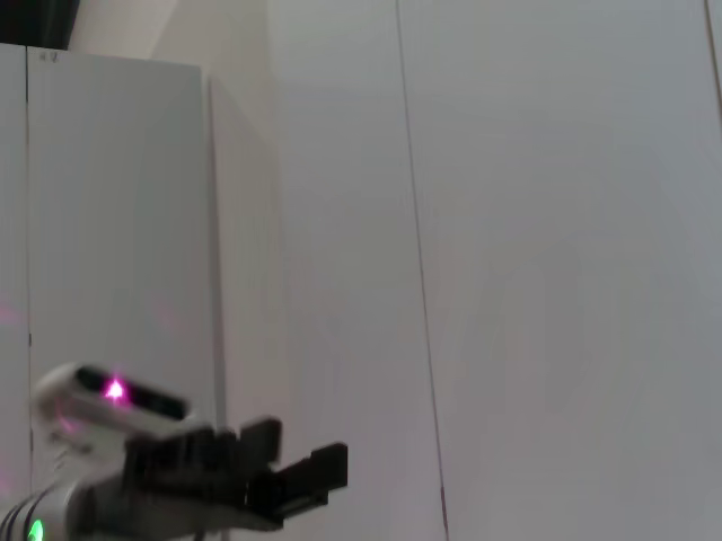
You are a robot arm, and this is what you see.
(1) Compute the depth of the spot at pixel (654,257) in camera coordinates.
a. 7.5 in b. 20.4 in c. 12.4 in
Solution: b.
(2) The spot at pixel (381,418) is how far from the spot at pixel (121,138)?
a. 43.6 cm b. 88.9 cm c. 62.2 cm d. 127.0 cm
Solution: b.
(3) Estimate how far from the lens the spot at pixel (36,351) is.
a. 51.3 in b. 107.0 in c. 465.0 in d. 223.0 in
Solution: a.
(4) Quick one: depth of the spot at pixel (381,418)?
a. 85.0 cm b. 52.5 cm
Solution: a.
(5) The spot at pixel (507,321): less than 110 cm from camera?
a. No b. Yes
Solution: b.
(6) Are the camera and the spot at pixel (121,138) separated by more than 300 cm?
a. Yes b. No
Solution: b.
